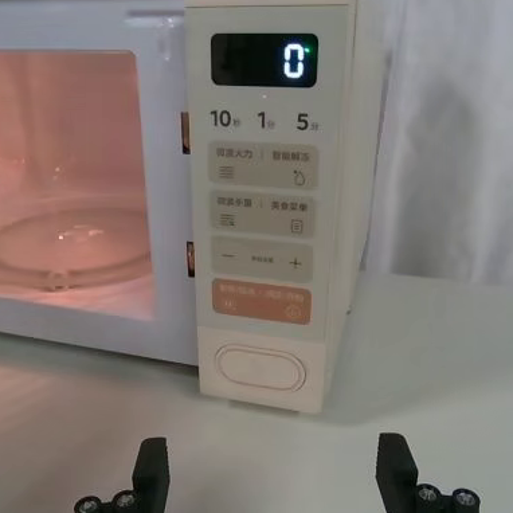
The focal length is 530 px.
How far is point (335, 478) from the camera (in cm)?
30.2
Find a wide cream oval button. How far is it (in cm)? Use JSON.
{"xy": [246, 365], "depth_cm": 32.9}
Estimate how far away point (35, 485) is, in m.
0.296
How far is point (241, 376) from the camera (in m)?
0.333
